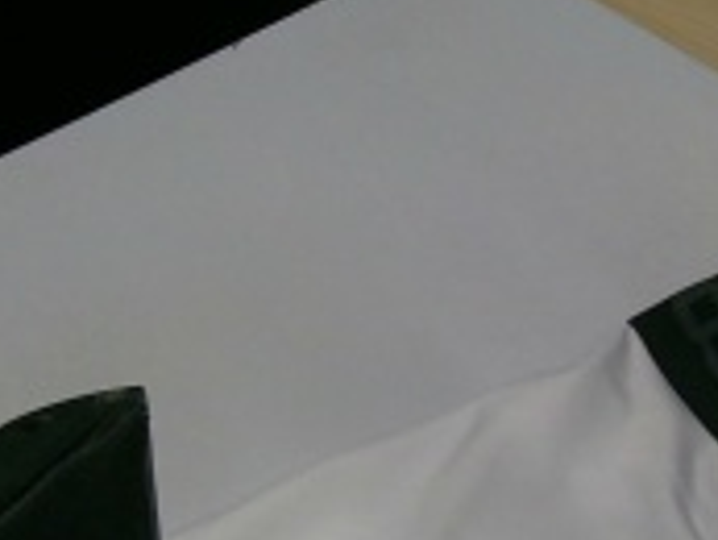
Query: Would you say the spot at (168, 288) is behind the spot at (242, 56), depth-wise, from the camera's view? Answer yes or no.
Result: No
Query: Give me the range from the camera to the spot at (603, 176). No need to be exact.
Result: 12 in
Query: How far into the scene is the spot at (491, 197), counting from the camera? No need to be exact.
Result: 12 in
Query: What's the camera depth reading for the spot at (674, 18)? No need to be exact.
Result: 15 in
